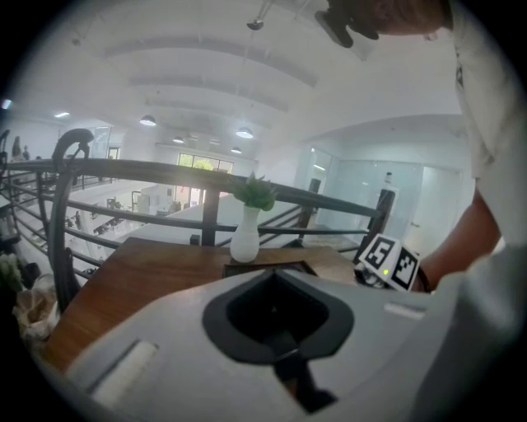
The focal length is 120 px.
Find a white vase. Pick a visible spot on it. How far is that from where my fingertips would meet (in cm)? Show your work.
Where the fingertips would meet: pixel (277, 265), depth ≈ 11.0 cm
White vase: pixel (244, 244), depth ≈ 38.6 cm
Ahead = object depth − fingertip depth = 38.6 − 11.0 = 27.6 cm
Right of the fingertips ≈ -8.8 cm
Down from the fingertips ≈ 6.1 cm
Distance = √(ahead² + right² + down²) = √(27.6² + (-8.8)² + 6.1²) = 29.6 cm
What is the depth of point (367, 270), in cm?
17.2
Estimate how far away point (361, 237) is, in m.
2.953
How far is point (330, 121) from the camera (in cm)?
186.0
